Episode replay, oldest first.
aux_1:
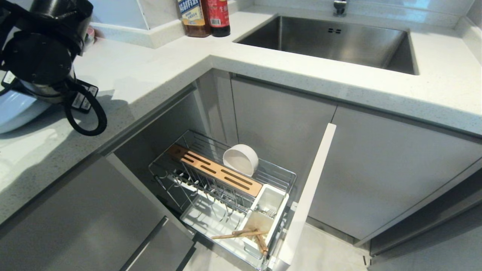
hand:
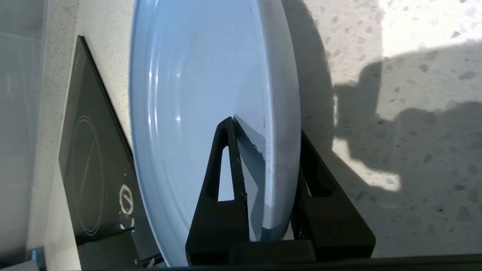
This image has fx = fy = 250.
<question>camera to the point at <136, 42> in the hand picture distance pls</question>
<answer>207 millimetres</answer>
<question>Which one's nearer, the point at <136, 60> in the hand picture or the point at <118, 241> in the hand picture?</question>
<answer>the point at <136, 60> in the hand picture</answer>
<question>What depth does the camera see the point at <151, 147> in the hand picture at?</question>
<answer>222 millimetres</answer>
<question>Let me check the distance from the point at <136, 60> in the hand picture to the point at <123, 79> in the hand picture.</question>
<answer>100 millimetres</answer>
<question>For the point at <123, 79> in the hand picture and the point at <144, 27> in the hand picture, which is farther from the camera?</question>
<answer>the point at <123, 79> in the hand picture</answer>
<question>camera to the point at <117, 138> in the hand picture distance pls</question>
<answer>299 millimetres</answer>
